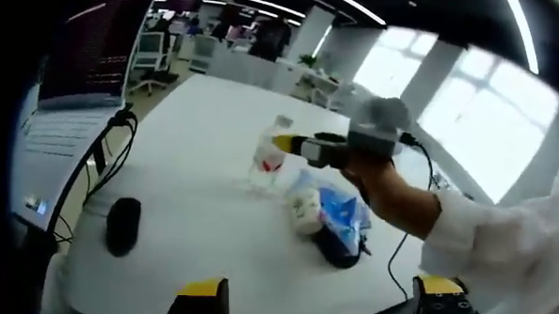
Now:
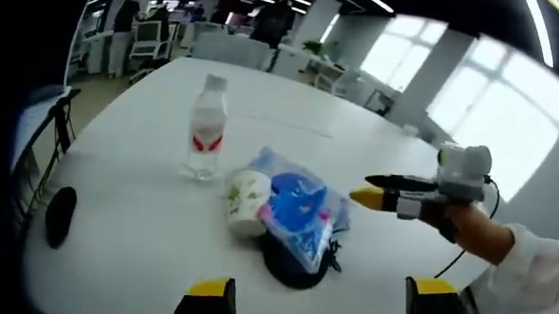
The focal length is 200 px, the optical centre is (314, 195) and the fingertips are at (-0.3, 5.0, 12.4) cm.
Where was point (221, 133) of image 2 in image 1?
[284, 157]
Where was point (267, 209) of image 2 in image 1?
[324, 213]
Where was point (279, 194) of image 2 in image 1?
[323, 203]
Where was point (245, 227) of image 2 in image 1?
[309, 226]
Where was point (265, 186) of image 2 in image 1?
[318, 198]
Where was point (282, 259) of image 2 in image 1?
[334, 248]
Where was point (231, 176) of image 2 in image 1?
[290, 190]
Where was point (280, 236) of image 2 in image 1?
[335, 231]
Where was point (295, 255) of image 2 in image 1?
[345, 243]
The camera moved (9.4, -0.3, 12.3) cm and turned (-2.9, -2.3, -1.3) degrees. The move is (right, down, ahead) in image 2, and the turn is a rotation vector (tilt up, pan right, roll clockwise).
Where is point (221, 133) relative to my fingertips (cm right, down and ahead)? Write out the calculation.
Same point in image 1: (284, 157)
Lens distortion: too large to triangulate
Estimated depth ~ 25.9 cm
Right of the camera ~ -13.6 cm
Down from the camera ~ -9.2 cm
From the fingertips = (right, down, depth) - fingertips = (-13.6, -9.2, 25.9) - (-0.3, 5.0, 12.4) = (-13.3, -14.2, 13.5) cm
Between the fingers? no
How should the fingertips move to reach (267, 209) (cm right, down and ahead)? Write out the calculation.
Same point in image 1: (324, 213)
Lens distortion: small
Without the rotation = (324, 213) rotated by (2.9, 2.3, 1.3) degrees = (332, 203)
Disparity in x = 332 - 267 = 65 px
Pixels from centre = 332 - 314 = 18 px
Depth = (focal length * move right - pixels from centre * move ahead) / disparity = (200 * 9.4 - 18 * 12.3) / 65 = (1880 - 221.4) / 65 = 1658.6 / 65 = 25.5 cm
Right of the camera = (x - centre x) * depth / focal length = (267 - 314) * 25.5 / 200 = -6.0 cm
Down from the camera = (y - centre y) * depth / focal length = (209 - 195) * 25.5 / 200 = 1.8 cm
From the fingertips = (right, down, depth) - fingertips = (-6.0, 1.8, 25.5) - (-0.3, 5.0, 12.4) = (-5.7, -3.2, 13.1) cm
Between the fingers? no
